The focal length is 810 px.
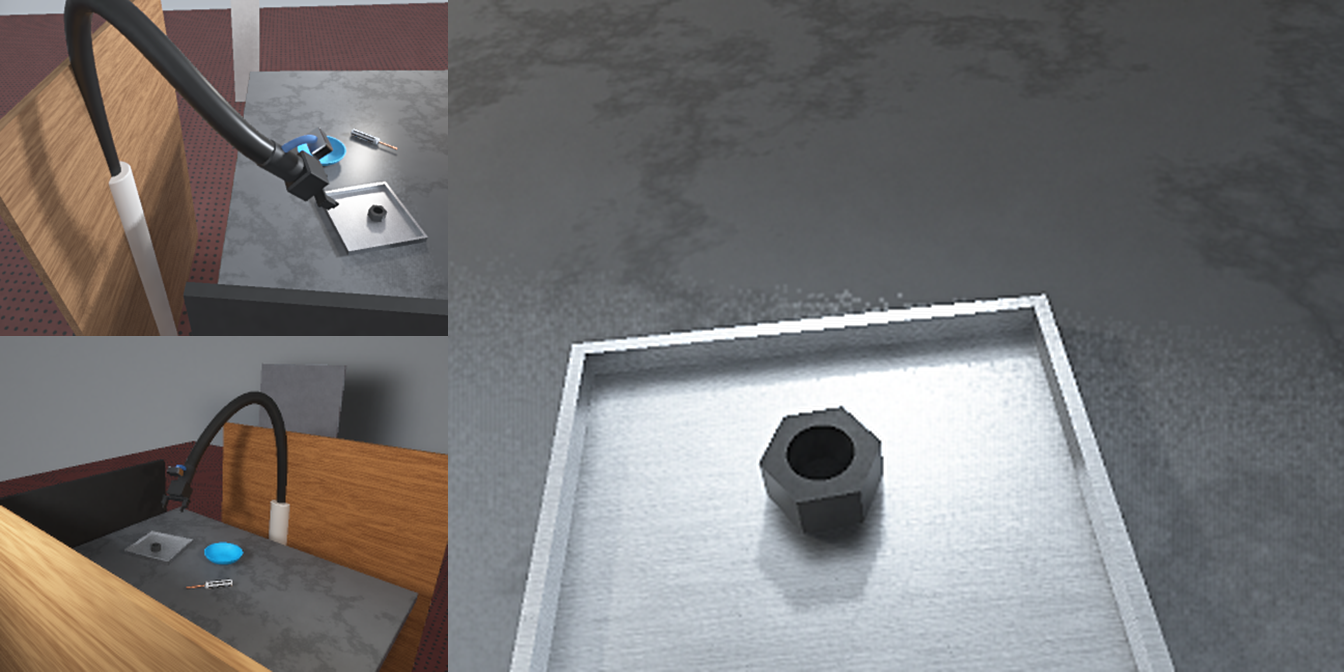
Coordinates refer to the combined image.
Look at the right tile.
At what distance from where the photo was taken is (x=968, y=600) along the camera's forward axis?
22.2cm

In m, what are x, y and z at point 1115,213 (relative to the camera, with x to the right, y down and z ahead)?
(0.089, -0.048, 0.343)

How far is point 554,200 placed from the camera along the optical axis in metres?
0.36

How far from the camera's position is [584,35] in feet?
1.54

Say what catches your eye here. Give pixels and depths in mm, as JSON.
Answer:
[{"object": "tray", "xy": [843, 623], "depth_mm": 217}, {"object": "nut", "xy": [823, 443], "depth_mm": 251}]

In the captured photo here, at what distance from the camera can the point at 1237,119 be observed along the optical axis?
38.6 centimetres

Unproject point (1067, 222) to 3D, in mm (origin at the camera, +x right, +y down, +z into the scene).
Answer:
(69, -45, 340)

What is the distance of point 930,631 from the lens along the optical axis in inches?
8.47

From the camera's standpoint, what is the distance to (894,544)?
234 millimetres

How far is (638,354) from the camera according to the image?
27.9 centimetres

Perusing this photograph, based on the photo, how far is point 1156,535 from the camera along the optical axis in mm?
239
